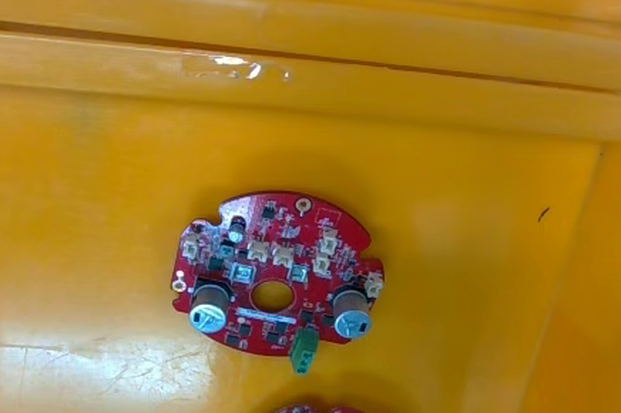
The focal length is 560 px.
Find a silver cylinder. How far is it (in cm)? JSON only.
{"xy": [351, 315], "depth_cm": 24.2}
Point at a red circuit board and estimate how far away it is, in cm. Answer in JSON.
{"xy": [292, 235], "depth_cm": 23.8}
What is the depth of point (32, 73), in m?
0.160
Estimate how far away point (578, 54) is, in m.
0.165
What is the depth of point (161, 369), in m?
0.276
